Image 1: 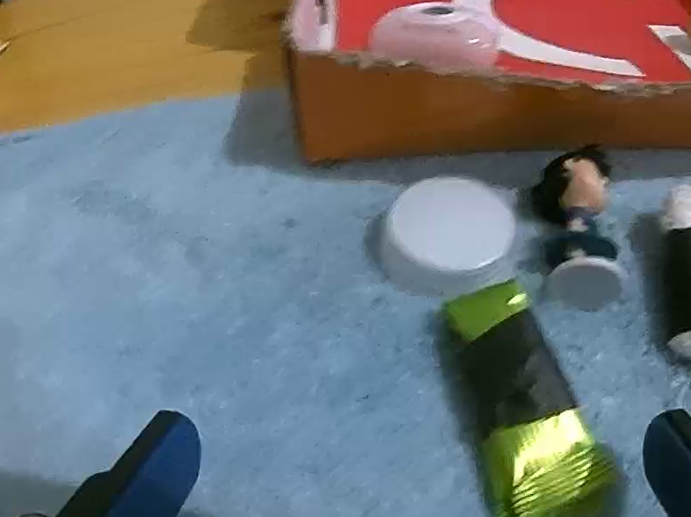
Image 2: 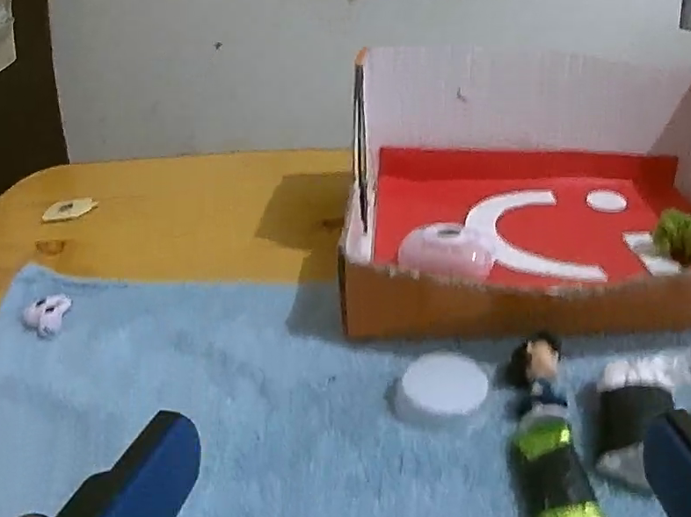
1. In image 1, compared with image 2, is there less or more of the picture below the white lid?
more
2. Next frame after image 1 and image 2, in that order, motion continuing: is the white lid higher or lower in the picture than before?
lower
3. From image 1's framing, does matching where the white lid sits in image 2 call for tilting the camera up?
yes
